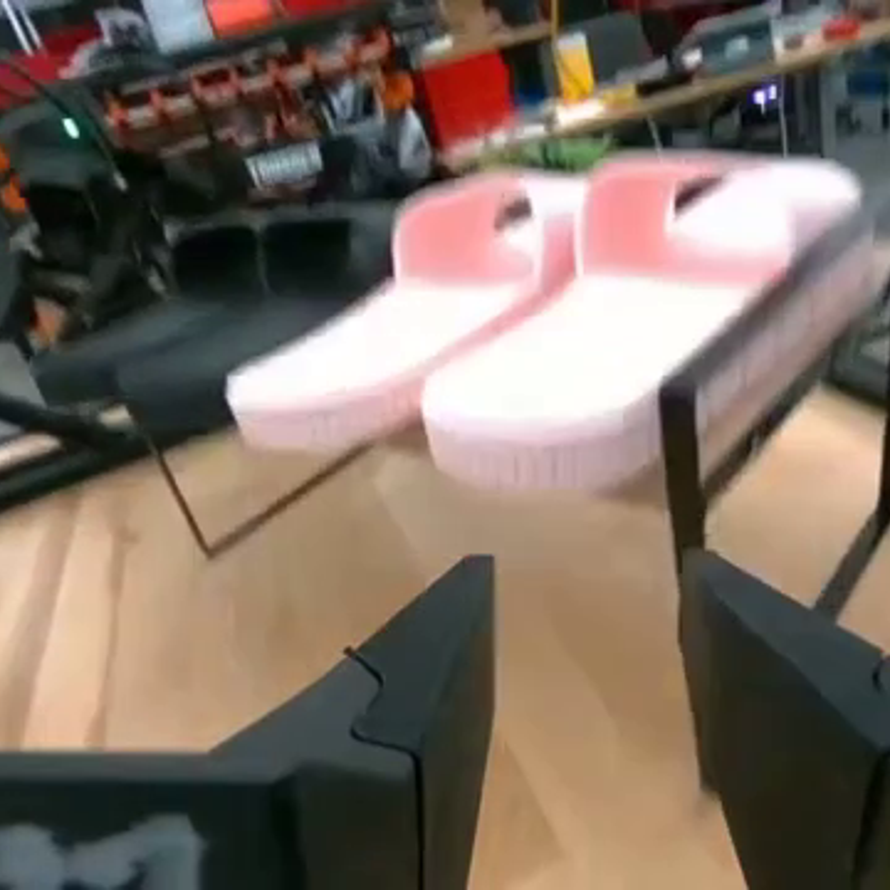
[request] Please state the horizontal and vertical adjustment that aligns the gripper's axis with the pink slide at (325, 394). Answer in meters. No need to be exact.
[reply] 0.08 to the left, 0.03 down
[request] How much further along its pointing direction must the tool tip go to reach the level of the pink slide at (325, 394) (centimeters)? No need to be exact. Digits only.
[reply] 18
